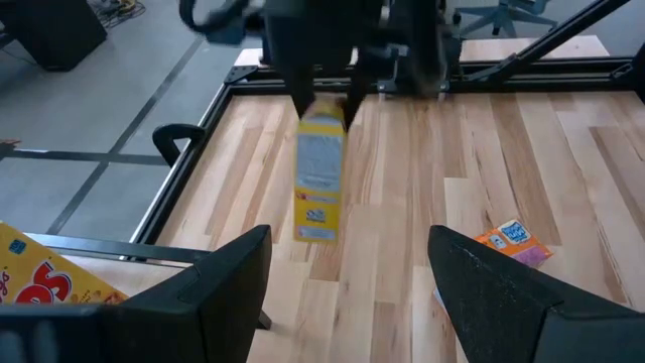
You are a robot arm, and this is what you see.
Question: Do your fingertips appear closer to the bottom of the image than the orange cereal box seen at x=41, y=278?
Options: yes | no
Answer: no

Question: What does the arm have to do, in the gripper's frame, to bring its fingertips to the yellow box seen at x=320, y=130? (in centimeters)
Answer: Left 1.3 cm, then up 1.0 cm, then forward 14.7 cm

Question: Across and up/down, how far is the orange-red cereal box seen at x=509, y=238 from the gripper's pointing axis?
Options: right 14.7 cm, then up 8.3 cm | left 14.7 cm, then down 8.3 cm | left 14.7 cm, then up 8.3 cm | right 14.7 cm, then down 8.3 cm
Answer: right 14.7 cm, then down 8.3 cm

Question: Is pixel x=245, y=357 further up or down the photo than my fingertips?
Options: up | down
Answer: down

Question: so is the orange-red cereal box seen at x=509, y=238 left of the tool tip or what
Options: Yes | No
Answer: No

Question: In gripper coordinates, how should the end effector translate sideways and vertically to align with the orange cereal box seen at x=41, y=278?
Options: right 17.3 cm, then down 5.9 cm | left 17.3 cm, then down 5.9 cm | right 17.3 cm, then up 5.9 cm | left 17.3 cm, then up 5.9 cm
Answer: left 17.3 cm, then down 5.9 cm

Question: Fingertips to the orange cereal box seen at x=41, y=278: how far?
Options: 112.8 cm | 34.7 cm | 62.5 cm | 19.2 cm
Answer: 19.2 cm

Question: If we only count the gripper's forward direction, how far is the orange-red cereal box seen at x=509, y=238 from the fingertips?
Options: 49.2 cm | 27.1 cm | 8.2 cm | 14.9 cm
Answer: 14.9 cm

